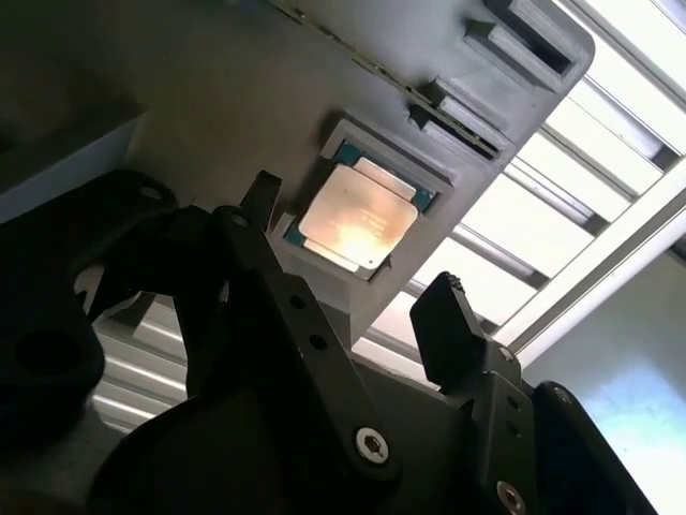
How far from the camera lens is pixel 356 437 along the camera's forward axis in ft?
0.20

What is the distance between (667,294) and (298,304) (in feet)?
5.13

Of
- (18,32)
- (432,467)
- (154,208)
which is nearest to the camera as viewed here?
(432,467)

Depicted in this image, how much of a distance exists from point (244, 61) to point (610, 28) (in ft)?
0.47

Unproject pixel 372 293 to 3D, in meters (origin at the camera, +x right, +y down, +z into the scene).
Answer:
(0.016, 0.019, 0.222)

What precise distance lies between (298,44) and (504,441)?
0.15 meters

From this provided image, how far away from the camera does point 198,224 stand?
112 millimetres

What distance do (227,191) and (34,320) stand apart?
0.14 meters

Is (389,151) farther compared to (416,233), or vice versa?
(416,233)

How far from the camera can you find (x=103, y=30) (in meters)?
0.16

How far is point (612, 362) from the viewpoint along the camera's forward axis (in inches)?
56.50

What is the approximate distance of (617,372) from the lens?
1465mm

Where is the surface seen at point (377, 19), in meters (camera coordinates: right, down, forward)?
(0.013, -0.088, 0.156)

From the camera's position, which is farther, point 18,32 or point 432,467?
point 18,32

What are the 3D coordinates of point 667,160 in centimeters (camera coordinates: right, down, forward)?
(15.1, -4.5, 19.5)

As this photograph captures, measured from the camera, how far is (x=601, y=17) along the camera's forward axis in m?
0.16

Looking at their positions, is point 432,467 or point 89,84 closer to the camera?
point 432,467

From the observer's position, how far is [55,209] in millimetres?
81

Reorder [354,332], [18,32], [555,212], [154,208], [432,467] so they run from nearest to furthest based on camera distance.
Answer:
[432,467], [154,208], [18,32], [555,212], [354,332]

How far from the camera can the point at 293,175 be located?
18.8 centimetres

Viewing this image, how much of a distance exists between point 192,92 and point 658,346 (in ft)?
5.57

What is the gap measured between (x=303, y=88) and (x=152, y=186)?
0.09m

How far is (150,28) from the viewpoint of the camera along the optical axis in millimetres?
157
